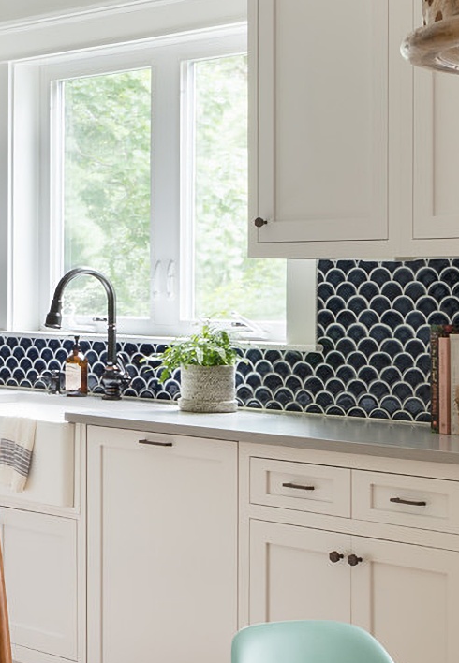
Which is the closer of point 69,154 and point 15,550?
point 15,550

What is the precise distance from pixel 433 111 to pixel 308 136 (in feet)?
1.31

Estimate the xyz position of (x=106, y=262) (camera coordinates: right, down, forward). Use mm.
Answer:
(-457, -255, 4807)

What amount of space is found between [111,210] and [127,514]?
1445 millimetres

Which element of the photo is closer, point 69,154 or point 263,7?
point 263,7

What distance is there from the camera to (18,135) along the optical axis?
5031 mm

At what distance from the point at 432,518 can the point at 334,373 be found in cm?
97

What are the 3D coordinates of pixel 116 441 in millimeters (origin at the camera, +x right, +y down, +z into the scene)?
(-329, 320, 3757)

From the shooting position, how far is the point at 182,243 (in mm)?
4516

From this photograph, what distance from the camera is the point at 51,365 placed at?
486 centimetres

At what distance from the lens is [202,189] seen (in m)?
4.47

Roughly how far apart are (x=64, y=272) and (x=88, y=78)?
2.44 ft

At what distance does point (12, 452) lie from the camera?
401 cm

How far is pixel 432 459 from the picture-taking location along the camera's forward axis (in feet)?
9.77

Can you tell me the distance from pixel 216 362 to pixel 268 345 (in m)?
0.22

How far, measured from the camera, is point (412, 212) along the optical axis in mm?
3293

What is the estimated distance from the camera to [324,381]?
3.95 meters

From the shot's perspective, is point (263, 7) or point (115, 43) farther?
point (115, 43)

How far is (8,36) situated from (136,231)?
0.95 metres

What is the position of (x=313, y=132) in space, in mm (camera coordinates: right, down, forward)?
(225, -534, 3507)

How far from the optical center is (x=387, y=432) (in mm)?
3453
